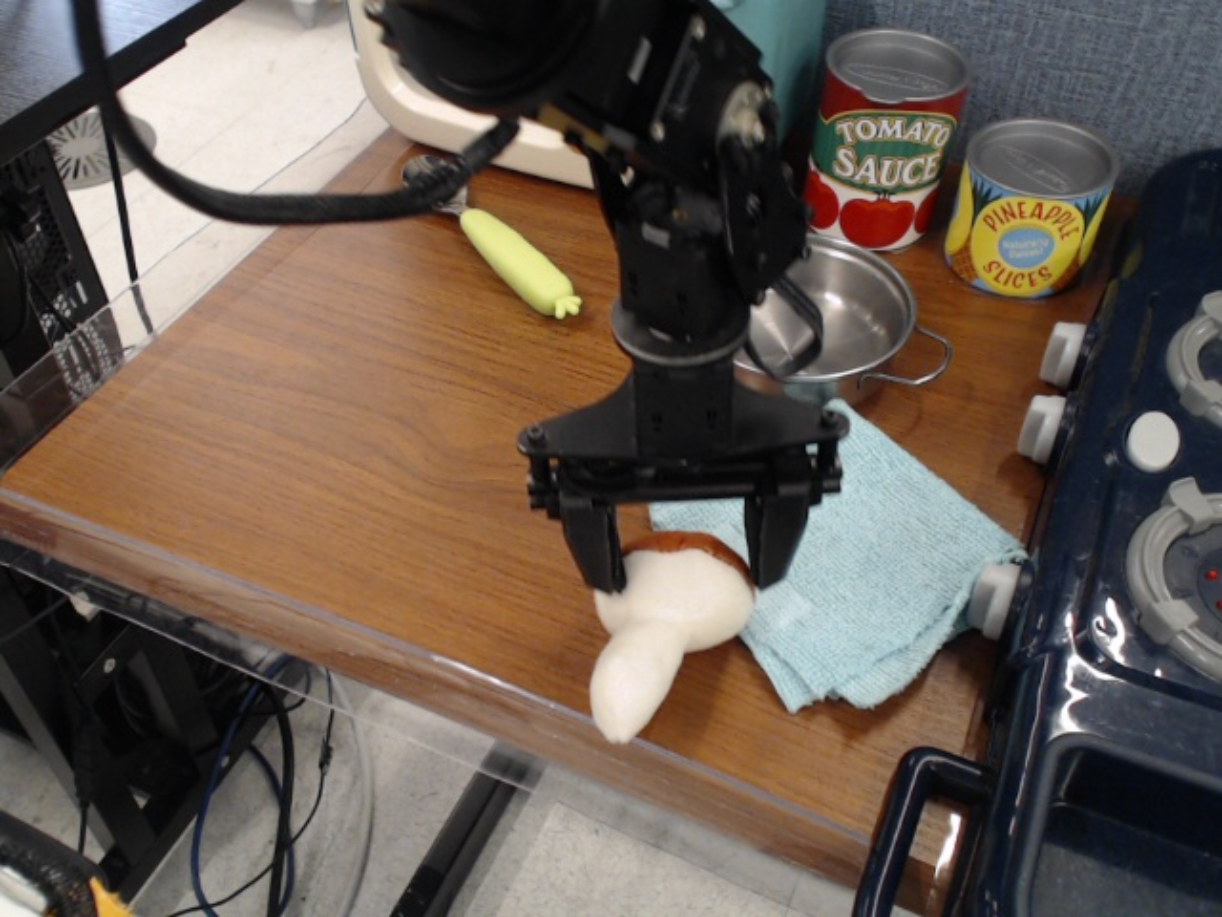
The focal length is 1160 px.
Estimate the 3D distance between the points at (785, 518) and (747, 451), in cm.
3.0
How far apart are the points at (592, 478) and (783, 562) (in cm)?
7.3
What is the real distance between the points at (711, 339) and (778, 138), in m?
0.058
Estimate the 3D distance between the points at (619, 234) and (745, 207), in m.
0.047
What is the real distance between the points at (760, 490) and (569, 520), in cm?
6.3
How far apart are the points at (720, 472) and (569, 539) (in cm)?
5.4
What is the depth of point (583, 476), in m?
0.369
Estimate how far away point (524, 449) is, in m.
0.362
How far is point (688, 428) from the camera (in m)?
0.348
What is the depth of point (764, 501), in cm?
36.9
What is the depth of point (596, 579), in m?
0.393
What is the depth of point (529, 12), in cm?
20.2
